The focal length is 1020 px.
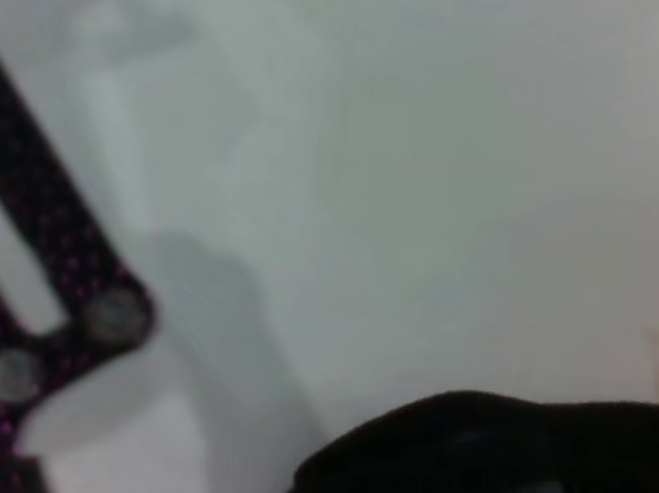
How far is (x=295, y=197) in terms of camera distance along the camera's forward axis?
0.732 feet

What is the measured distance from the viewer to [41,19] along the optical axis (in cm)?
23.1

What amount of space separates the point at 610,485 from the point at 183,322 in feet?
0.287

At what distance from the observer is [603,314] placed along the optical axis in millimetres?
222

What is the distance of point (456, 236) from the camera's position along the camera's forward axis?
0.736ft

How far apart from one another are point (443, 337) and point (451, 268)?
0.61 inches

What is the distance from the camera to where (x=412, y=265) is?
0.725 ft

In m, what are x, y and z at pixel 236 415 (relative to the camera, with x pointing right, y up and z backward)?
(-0.019, -0.034, -0.206)

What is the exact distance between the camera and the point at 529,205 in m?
0.229

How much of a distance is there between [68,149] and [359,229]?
2.59 inches

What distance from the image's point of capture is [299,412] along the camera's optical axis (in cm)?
20.8

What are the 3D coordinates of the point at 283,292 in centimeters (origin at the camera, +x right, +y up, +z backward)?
(-1.0, -1.0, -21.6)

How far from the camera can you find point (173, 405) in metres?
0.205

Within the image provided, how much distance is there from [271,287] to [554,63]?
87 mm

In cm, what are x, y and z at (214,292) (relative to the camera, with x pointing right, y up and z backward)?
(-2.4, -1.0, -21.4)

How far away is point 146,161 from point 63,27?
0.126 ft

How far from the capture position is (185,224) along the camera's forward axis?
218 mm

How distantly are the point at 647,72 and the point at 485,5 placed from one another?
0.135ft
